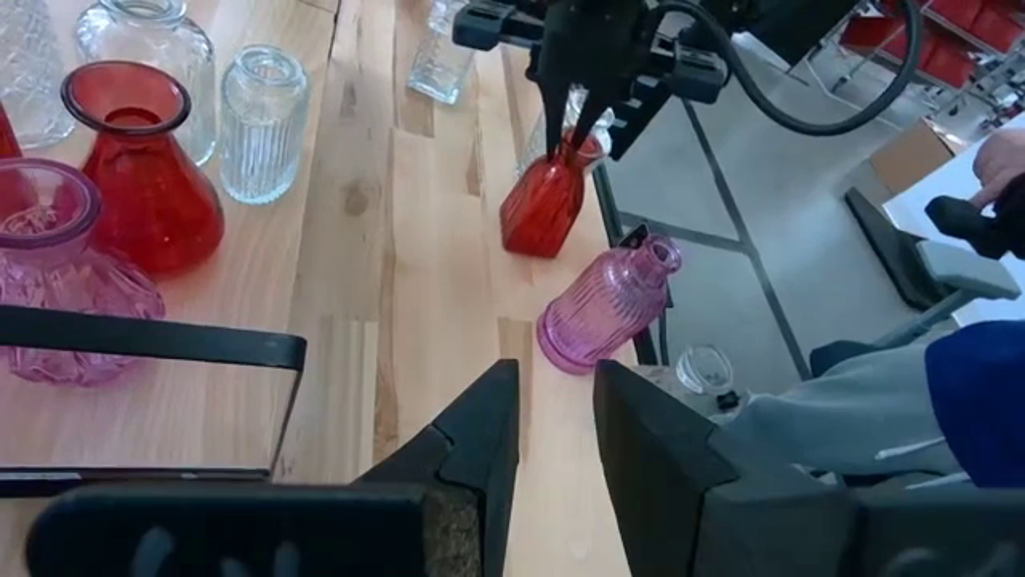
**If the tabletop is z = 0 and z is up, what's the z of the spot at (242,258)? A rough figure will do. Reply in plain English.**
It's 40 millimeters up.

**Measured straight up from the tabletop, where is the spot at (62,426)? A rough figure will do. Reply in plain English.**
It's 40 millimeters up.

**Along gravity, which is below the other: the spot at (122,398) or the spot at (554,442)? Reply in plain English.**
It's the spot at (554,442).

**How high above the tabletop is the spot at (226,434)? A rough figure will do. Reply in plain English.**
Its height is 41 millimeters.

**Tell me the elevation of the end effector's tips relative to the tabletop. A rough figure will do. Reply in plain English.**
The tips are 242 millimeters up.

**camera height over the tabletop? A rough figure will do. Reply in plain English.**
The camera is at 327 millimeters.

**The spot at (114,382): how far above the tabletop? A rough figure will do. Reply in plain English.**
Its height is 40 millimeters.

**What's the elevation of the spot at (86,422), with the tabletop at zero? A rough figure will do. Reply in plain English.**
Its height is 40 millimeters.

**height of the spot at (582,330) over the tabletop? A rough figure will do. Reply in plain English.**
Its height is 51 millimeters.

